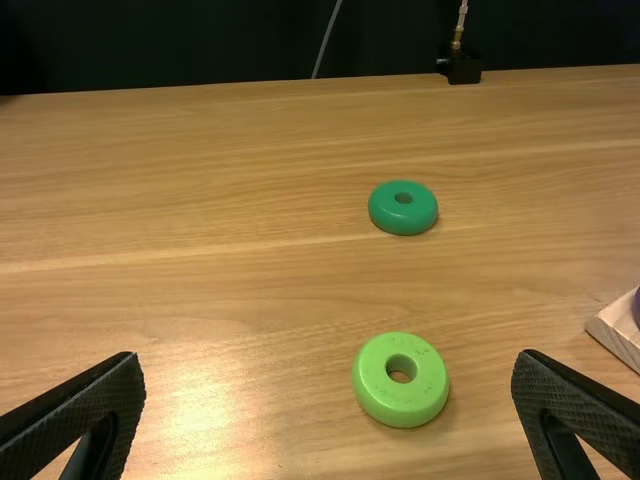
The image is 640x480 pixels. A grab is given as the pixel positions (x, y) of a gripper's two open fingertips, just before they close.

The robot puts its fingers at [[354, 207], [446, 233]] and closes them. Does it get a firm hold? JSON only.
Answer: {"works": true}

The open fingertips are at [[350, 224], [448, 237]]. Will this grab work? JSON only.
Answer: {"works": false, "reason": "slips"}

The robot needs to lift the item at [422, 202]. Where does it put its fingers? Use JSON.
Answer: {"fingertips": [[355, 206], [449, 219]]}

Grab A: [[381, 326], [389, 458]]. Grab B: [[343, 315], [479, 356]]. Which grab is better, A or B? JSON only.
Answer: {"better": "A", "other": "slips"}

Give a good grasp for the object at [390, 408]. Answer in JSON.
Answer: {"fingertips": [[335, 364], [464, 407]]}

